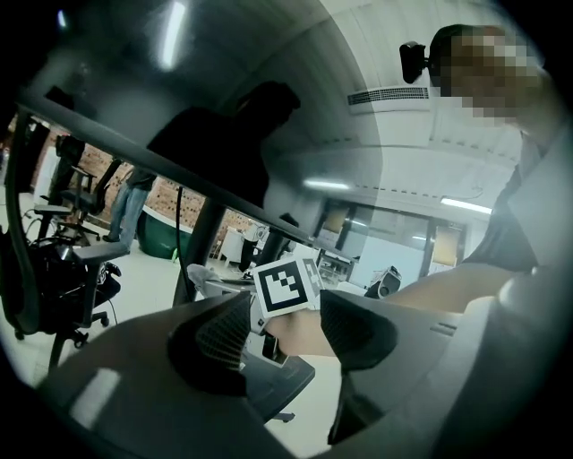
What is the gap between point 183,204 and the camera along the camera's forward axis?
2.218 metres

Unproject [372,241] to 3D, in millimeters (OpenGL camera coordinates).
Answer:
(2218, -397, -3206)

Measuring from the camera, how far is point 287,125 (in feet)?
0.518

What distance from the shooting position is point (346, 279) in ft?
10.590

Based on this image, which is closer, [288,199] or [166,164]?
[166,164]

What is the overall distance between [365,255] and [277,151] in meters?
3.749

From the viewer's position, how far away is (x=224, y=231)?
3035 mm

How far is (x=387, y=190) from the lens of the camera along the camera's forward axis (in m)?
2.952

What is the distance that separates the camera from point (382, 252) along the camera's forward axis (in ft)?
9.796

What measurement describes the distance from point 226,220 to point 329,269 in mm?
2955

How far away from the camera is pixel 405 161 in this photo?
1.826 metres

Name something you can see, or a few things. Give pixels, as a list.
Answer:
- office chair [54,269]

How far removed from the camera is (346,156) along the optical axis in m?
0.301

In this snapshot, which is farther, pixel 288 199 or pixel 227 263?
pixel 227 263

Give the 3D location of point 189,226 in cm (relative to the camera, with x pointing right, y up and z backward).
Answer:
(-197.8, 0.2, -239.5)

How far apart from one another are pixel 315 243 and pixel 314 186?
0.119 meters

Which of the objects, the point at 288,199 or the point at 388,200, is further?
the point at 388,200

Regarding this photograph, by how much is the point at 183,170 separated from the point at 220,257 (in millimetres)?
3373
